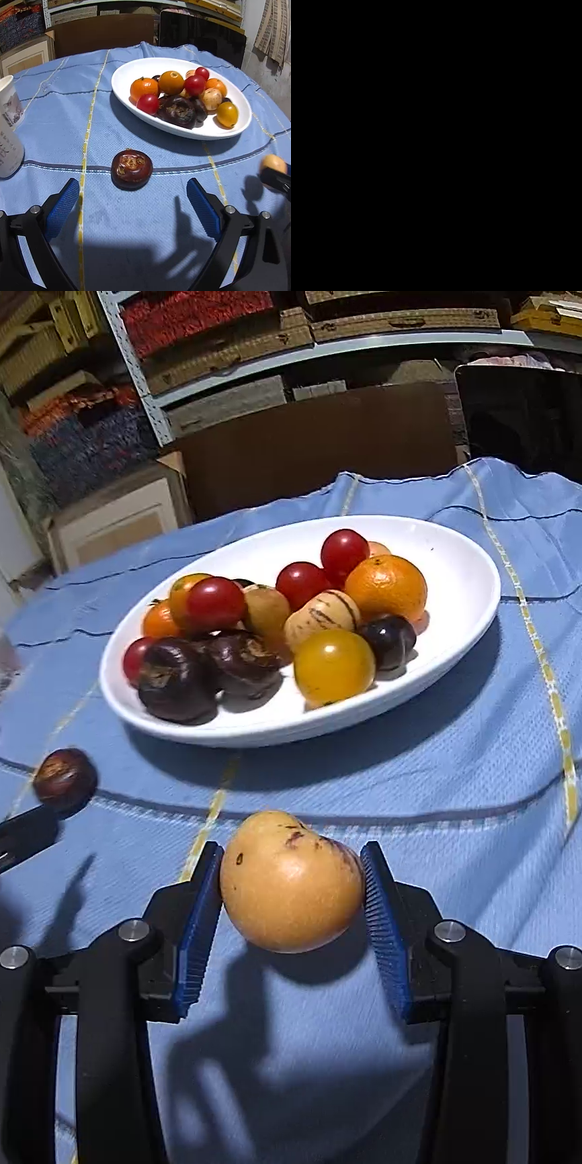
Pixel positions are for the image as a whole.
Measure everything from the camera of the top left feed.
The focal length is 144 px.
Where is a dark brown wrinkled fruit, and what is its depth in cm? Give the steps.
Pixel: (132, 169)
Edge pixels: (111, 168), (152, 172)
Span in pixels = sqrt((152 - 111)^2 + (172 - 168)^2) = 41 px
Actual span: about 4.0 cm
Distance from the camera = focal length * actual span / span in pixels = 144 * 4.0 / 41 = 14.0 cm
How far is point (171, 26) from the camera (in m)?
2.405
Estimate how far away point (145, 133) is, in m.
0.193
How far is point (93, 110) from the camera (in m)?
0.223
